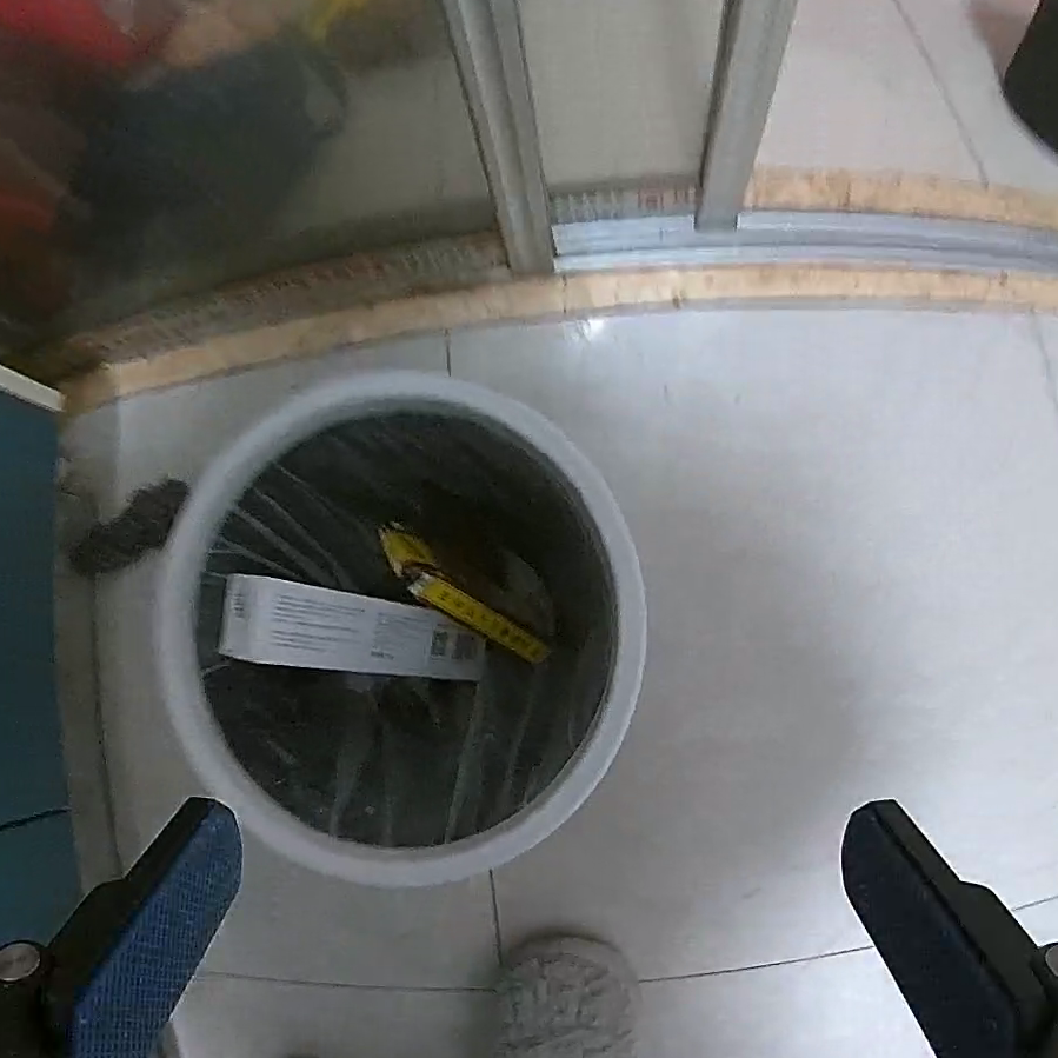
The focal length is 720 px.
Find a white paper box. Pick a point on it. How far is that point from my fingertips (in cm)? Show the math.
Where the fingertips would meet: at (549, 795), depth ≈ 12.9 cm
White paper box: at (345, 633), depth ≈ 36.2 cm
Forward = object depth - fingertip depth = 36.2 - 12.9 = 23.3 cm
Right of the fingertips ≈ -10.3 cm
Down from the fingertips ≈ -1.7 cm
Total distance = √(forward² + right² + down²) = √(23.3² + (-10.3)² + (-1.7)²) = 25.5 cm
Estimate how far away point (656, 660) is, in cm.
55.7
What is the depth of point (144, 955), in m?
0.075
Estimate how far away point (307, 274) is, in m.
0.581
